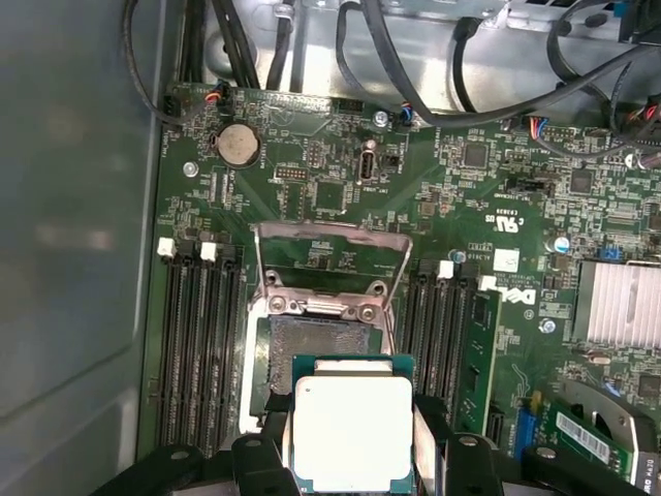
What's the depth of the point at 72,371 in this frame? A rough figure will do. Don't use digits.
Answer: sixteen centimetres
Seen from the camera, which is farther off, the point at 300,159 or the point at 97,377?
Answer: the point at 300,159
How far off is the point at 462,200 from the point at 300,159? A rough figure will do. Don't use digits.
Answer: nine centimetres
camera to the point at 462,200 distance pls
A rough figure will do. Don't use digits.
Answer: twenty-two centimetres
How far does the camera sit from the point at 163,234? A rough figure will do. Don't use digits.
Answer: twenty-one centimetres
